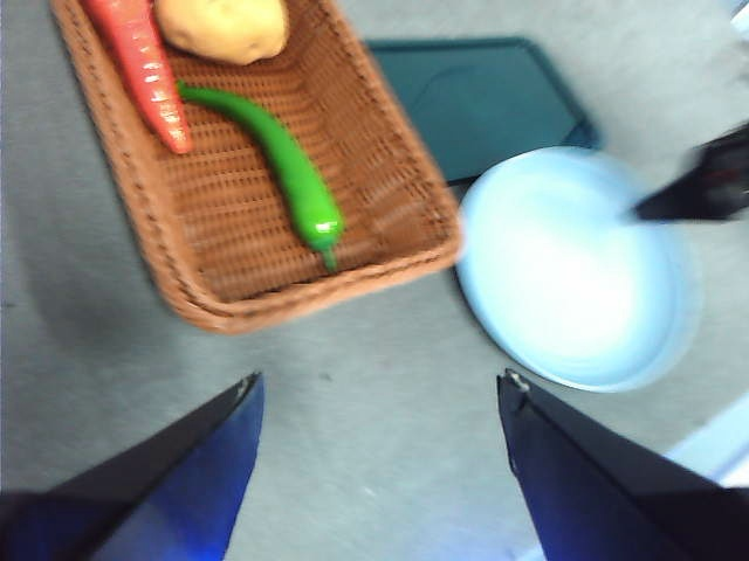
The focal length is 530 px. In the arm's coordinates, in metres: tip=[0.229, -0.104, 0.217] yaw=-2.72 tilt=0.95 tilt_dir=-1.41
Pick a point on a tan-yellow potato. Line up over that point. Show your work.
Tan-yellow potato: pixel (224, 23)
Going straight down, the gripper lands at: (259, 522)
Error right in the picture ≈ -0.070 m
Error up in the picture ≈ 0.302 m
Picture right, in the arm's axes = (cos(yaw), sin(yaw)) = (cos(-2.72), sin(-2.72)) = (-0.912, -0.409)
Picture up, in the arm's axes = (-sin(yaw), cos(yaw)) = (0.409, -0.912)
Move = error right · picture right + error up · picture up = -0.070 · (-0.912, -0.409) + 0.302 · (0.409, -0.912) = (0.187, -0.247) m
Target = tip + move = (0.229, -0.104) + (0.187, -0.247) = (0.416, -0.351) m
Length of the move = √(0.187² + (-0.247)²) = 0.310 m
Lined up before the move (within 0.02 m)? 0.310 ≥ 0.02, so no
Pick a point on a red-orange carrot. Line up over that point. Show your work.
Red-orange carrot: pixel (142, 64)
Going straight down, the gripper lands at: (259, 522)
Error right in the picture ≈ -0.110 m
Error up in the picture ≈ 0.248 m
Picture right, in the arm's axes = (cos(yaw), sin(yaw)) = (cos(-2.72), sin(-2.72)) = (-0.912, -0.409)
Picture up, in the arm's axes = (-sin(yaw), cos(yaw)) = (0.409, -0.912)
Move = error right · picture right + error up · picture up = -0.110 · (-0.912, -0.409) + 0.248 · (0.409, -0.912) = (0.202, -0.181) m
Target = tip + move = (0.229, -0.104) + (0.202, -0.181) = (0.431, -0.285) m
Length of the move = √(0.202² + (-0.181)²) = 0.271 m
Lined up before the move (within 0.02 m)? 0.271 ≥ 0.02, so no
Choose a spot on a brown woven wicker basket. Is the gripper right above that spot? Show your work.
Brown woven wicker basket: pixel (252, 275)
Going straight down, the gripper lands at: (259, 522)
Error right in the picture ≈ -0.024 m
Error up in the picture ≈ 0.141 m
Picture right, in the arm's axes = (cos(yaw), sin(yaw)) = (cos(-2.72), sin(-2.72)) = (-0.912, -0.409)
Picture up, in the arm's axes = (-sin(yaw), cos(yaw)) = (0.409, -0.912)
Move = error right · picture right + error up · picture up = -0.024 · (-0.912, -0.409) + 0.141 · (0.409, -0.912) = (0.080, -0.119) m
Target = tip + move = (0.229, -0.104) + (0.080, -0.119) = (0.309, -0.223) m
Length of the move = √(0.080² + (-0.119)²) = 0.143 m
Lined up (within 0.02 m)? 0.143 ≥ 0.02, so no
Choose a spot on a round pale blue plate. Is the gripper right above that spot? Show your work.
Round pale blue plate: pixel (574, 275)
Going straight down, the gripper lands at: (259, 522)
Error right in the picture ≈ 0.243 m
Error up in the picture ≈ 0.203 m
Picture right, in the arm's axes = (cos(yaw), sin(yaw)) = (cos(-2.72), sin(-2.72)) = (-0.912, -0.409)
Picture up, in the arm's axes = (-sin(yaw), cos(yaw)) = (0.409, -0.912)
Move = error right · picture right + error up · picture up = 0.243 · (-0.912, -0.409) + 0.203 · (0.409, -0.912) = (-0.139, -0.285) m
Target = tip + move = (0.229, -0.104) + (-0.139, -0.285) = (0.090, -0.389) m
Length of the move = √((-0.139)² + (-0.285)²) = 0.317 m
Lined up (within 0.02 m)? 0.317 ≥ 0.02, so no
